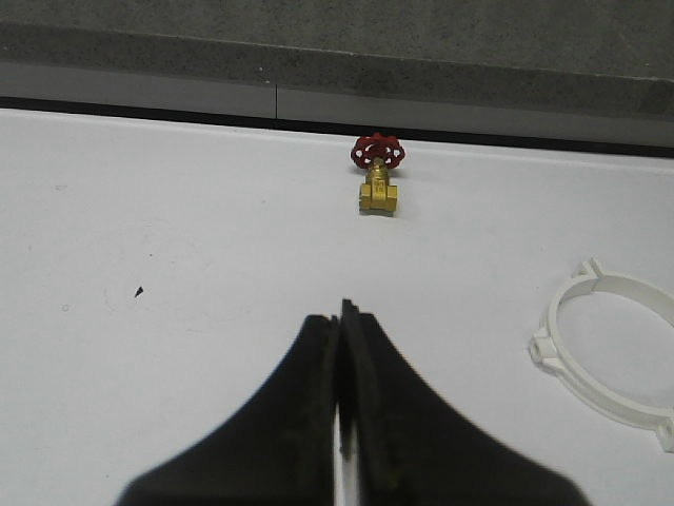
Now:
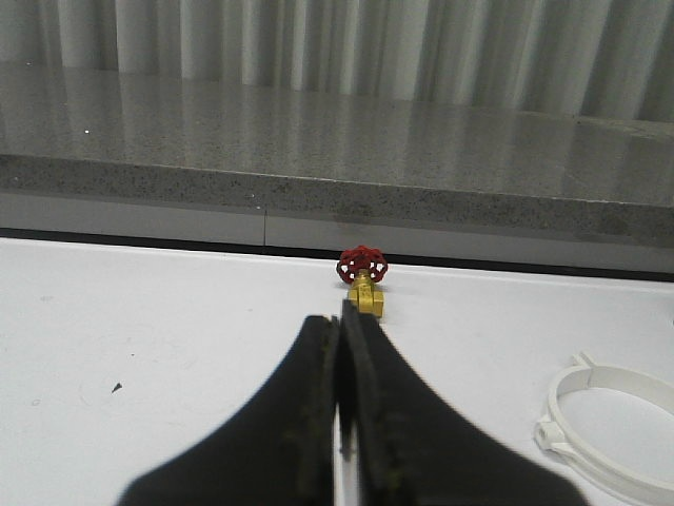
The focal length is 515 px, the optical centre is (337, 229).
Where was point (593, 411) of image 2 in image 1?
[591, 319]
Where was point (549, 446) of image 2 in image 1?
[541, 360]
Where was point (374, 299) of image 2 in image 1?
[387, 195]
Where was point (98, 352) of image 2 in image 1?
[118, 252]
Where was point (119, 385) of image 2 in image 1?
[141, 289]
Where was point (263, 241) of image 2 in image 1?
[275, 115]
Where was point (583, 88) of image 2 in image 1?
out of view
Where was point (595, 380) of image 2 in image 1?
[600, 286]
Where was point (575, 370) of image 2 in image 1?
[581, 280]
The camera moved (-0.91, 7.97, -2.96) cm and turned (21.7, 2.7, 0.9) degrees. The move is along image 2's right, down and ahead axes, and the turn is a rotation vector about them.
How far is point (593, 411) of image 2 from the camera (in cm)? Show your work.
Match in image 1: (591, 319)
Lens distortion: small
With the camera's turn undone = (591, 319) rotated by (-21.7, -2.7, -0.9) degrees = (600, 536)
Shift in y = 536 − 411 = 125 px
Pixels from centre = 536 − 229 = 307 px
Depth = (focal length × move down − pixels from centre × move ahead) / shift = (515 × 7.97 − 307 × (-2.96)) / 125 = (4104.55 − (-908.72)) / 125 = 5013.27 / 125 = 40.1 cm
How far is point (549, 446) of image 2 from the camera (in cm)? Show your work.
Match in image 1: (541, 360)
Lens distortion: small
With the camera's turn undone = (541, 360) rotated by (-21.7, -2.7, -0.9) degrees = (553, 593)
Shift in y = 593 − 446 = 147 px
Pixels from centre = 593 − 229 = 364 px
Depth = (focal length × move down − pixels from centre × move ahead) / shift = (515 × 7.97 − 364 × (-2.96)) / 147 = (4104.55 − (-1077.44)) / 147 = 5181.99 / 147 = 35.3 cm
